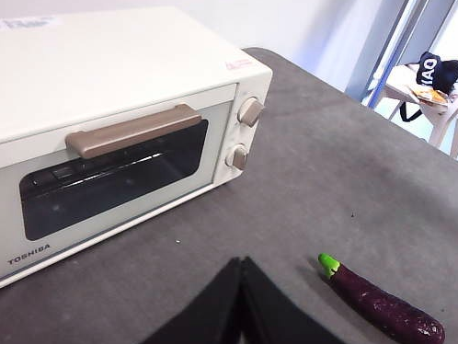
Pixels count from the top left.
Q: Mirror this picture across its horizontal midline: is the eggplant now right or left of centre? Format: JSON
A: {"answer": "right"}
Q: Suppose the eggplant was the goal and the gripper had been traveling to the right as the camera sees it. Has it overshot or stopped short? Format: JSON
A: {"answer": "stopped short"}
